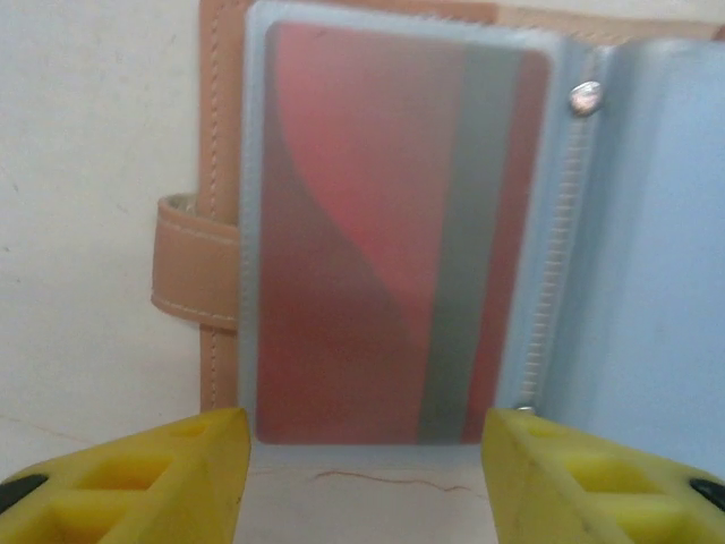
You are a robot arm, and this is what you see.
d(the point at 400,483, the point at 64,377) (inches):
3.6
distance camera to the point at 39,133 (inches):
3.8
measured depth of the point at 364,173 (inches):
3.4
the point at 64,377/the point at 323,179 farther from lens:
point at 64,377
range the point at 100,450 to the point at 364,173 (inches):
2.6
